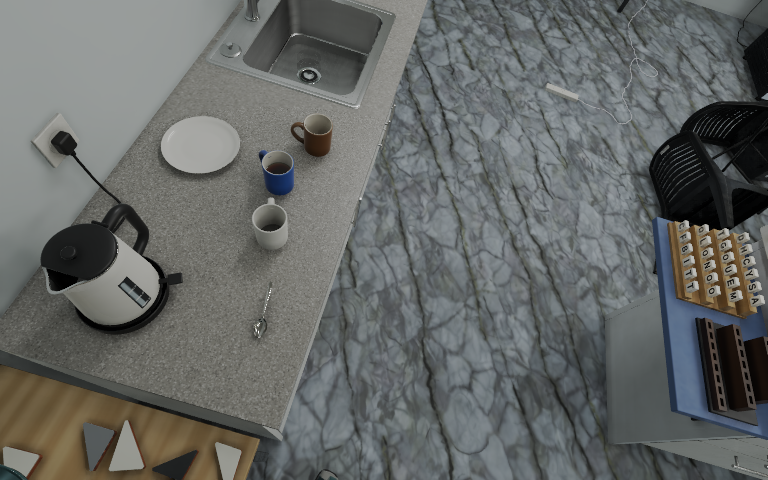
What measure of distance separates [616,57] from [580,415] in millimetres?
2827

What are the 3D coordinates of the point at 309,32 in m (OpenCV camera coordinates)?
(-0.302, -0.841, 1.665)

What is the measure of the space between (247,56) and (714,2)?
15.308 feet

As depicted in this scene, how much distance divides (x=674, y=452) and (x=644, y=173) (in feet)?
5.689

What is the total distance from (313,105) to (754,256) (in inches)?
62.11

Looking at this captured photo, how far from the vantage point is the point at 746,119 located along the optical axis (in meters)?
2.770

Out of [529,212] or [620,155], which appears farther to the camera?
[620,155]

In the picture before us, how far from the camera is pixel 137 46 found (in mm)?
1012

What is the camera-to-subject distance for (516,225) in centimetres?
232.9

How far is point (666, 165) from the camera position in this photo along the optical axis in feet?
8.348

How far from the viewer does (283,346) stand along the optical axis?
92.1cm

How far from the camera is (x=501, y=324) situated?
2028 mm

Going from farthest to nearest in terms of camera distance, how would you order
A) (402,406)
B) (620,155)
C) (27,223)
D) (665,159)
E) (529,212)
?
(620,155)
(665,159)
(529,212)
(402,406)
(27,223)

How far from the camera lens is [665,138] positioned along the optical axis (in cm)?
291.1

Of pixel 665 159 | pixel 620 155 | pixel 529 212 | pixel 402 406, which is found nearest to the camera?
pixel 402 406

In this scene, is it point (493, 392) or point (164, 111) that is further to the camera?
point (493, 392)

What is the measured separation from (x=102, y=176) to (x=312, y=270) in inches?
22.74

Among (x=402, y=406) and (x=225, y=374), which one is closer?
(x=225, y=374)

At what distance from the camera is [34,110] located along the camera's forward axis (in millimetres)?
788

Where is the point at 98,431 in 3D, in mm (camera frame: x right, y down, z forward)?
(-581, 390, 836)

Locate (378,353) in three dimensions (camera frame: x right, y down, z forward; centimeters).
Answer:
(-2.5, 51.4, 186.0)

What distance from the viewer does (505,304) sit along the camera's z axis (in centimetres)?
208.4

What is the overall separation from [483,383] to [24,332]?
164.5cm
